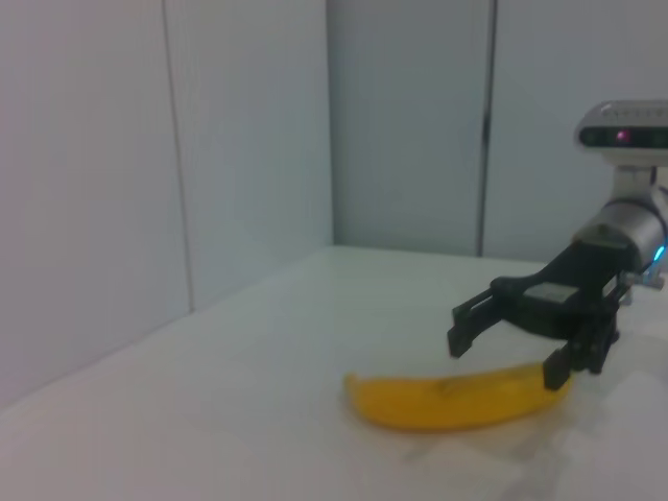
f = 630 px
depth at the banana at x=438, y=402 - 47.8 centimetres
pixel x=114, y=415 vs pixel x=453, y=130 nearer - pixel x=114, y=415
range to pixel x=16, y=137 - 52.4 centimetres
